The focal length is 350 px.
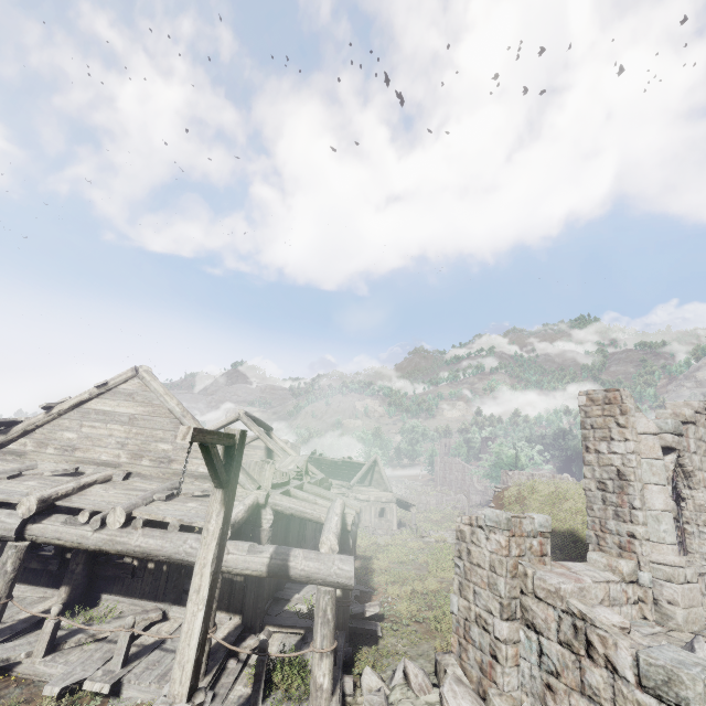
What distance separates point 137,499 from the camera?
823 centimetres

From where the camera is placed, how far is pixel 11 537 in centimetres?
733

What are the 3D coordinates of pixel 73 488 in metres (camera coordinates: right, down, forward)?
(-6.72, 3.24, 8.48)

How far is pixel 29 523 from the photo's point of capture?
7.58 metres

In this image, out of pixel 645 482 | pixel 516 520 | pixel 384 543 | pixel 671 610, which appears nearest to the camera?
pixel 516 520

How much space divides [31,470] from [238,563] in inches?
280

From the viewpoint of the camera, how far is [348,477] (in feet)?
126

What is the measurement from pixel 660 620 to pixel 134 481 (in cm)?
1339

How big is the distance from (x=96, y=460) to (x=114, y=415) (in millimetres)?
1338

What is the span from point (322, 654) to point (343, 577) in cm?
129

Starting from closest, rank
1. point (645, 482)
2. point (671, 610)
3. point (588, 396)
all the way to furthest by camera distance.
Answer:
point (671, 610) < point (645, 482) < point (588, 396)

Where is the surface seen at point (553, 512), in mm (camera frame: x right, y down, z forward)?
(8822, 7024, 15555)

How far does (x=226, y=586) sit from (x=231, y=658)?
66.6 inches

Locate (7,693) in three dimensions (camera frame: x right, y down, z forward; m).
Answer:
(-6.05, 5.95, 6.18)

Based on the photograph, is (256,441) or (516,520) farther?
(256,441)

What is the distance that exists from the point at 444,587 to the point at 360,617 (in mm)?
4232

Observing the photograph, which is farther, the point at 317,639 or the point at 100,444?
the point at 100,444

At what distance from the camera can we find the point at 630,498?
8.84 meters

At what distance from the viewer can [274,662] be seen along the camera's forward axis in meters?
7.04

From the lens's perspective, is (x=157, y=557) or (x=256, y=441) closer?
(x=157, y=557)

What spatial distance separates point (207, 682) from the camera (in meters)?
6.55

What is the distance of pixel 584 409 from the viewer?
10367mm

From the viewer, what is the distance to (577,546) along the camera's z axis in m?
13.8
